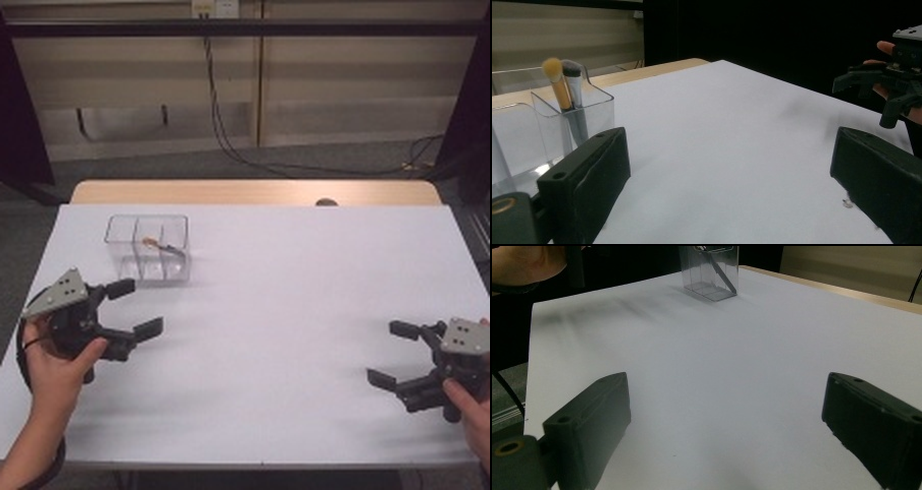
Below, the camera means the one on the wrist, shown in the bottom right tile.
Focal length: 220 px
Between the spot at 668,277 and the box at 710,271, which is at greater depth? The spot at 668,277
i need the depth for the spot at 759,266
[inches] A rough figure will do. About 50 inches
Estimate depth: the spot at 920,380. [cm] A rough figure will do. About 21 centimetres
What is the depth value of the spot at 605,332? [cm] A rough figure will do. About 35 centimetres
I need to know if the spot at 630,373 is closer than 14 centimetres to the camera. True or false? False
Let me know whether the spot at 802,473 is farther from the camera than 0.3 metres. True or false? False
